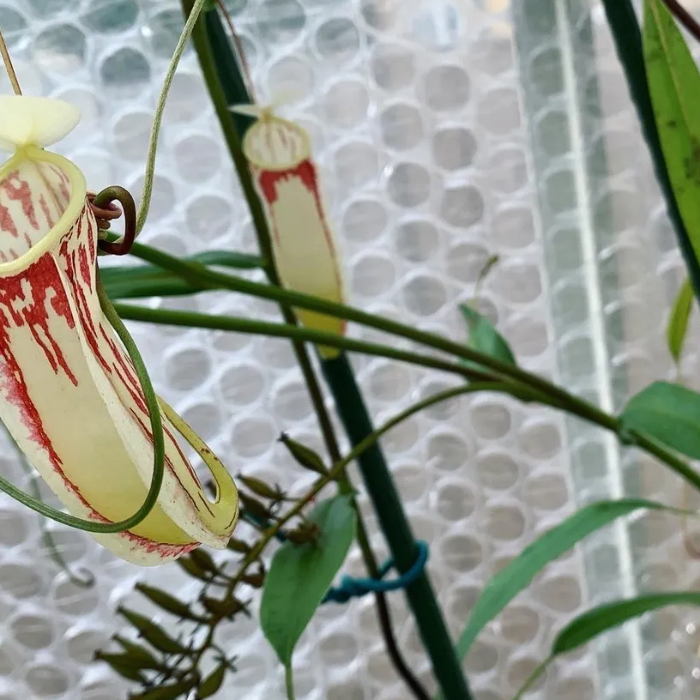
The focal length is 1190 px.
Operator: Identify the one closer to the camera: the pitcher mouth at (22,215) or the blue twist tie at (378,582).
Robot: the pitcher mouth
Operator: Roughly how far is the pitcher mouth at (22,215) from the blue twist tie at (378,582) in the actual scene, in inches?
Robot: 8.0 inches
